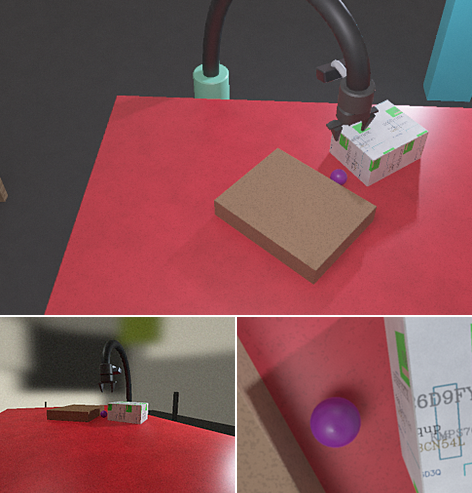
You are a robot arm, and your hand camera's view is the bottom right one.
**I'd like the distance from the camera to the ball at (335, 422). Answer in a sentence.**
It's about 0.199 m away.

**I'd like the distance from the camera to the surface at (387, 398). Answer in a sentence.**
It's about 0.231 m away.

**I'd like the distance from the camera to the surface at (330, 457). Answer in a sentence.**
It's about 0.244 m away.

**I'd like the distance from the camera to the surface at (398, 447). Answer in a sentence.**
It's about 0.243 m away.

